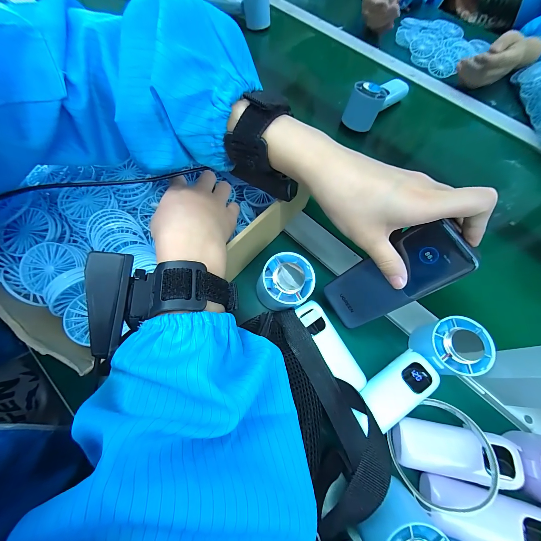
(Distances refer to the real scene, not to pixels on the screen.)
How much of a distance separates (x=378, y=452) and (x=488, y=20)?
41.20 inches

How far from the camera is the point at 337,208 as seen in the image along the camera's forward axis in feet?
0.63

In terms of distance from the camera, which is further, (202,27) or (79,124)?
(79,124)

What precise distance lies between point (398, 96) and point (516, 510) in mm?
577

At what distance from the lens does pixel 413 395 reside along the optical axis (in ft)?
0.76

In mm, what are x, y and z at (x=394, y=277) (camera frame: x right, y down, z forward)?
(103, 6, 209)

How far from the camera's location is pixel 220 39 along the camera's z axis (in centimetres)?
17.1

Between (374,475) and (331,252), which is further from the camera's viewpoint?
(331,252)

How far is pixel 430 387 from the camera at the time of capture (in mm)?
235

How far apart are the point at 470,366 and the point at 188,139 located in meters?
0.31

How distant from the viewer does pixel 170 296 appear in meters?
0.16

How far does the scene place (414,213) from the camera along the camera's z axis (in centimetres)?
18.1

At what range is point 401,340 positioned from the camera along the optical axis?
0.29 metres

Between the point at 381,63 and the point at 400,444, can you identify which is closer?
the point at 400,444

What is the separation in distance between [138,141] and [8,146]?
0.09m

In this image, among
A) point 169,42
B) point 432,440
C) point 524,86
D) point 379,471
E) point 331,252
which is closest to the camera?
point 169,42

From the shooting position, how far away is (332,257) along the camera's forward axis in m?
0.33

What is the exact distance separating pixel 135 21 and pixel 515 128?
24.77 inches

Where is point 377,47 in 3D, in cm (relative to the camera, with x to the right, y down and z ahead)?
(24.4, -50.7, 56.8)

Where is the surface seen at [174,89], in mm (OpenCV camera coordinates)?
(-62, -117, 162)

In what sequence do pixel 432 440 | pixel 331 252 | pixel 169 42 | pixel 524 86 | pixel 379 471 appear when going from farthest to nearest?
1. pixel 524 86
2. pixel 331 252
3. pixel 432 440
4. pixel 379 471
5. pixel 169 42

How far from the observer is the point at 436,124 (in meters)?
0.53

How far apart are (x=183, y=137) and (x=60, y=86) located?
8.9cm
